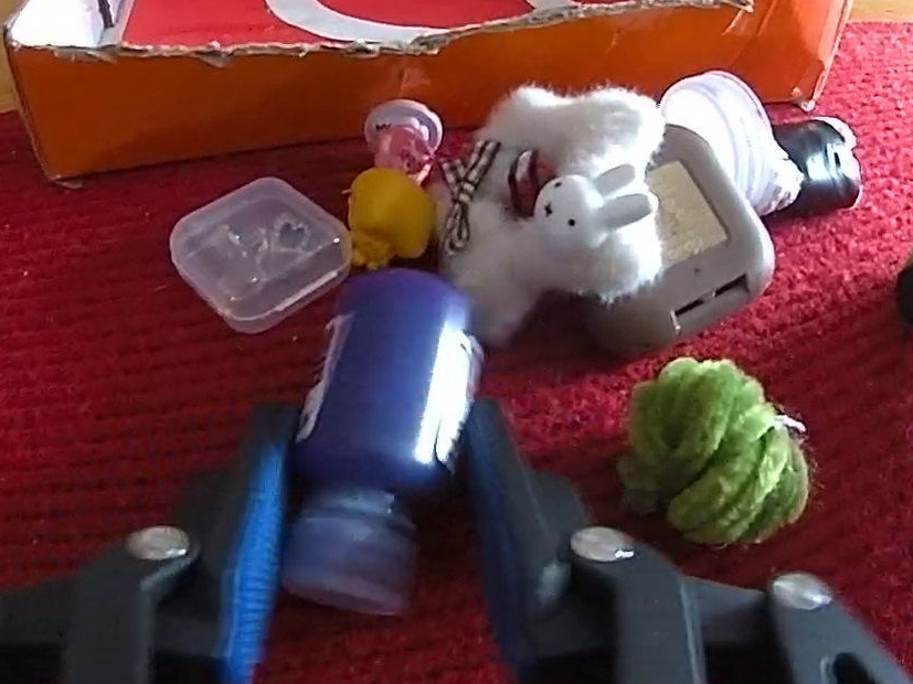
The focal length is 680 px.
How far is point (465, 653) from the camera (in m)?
0.098
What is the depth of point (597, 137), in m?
0.133
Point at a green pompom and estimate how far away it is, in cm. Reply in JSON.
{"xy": [710, 459], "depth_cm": 10.3}
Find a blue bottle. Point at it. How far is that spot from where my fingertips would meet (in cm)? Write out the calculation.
Where the fingertips would meet: pixel (376, 419), depth ≈ 13.1 cm
Blue bottle: pixel (385, 409), depth ≈ 10.6 cm
Ahead = object depth - fingertip depth = 10.6 - 13.1 = -2.5 cm
Right of the fingertips ≈ 0.2 cm
Down from the fingertips ≈ -0.8 cm
Distance = √(ahead² + right² + down²) = √((-2.5)² + 0.2² + (-0.8)²) = 2.6 cm
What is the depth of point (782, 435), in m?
0.103
